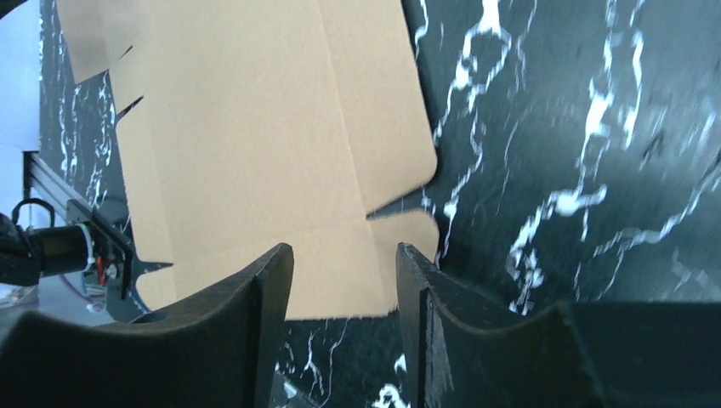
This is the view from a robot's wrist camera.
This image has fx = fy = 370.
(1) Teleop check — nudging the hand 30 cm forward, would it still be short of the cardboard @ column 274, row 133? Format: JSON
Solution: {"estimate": false}
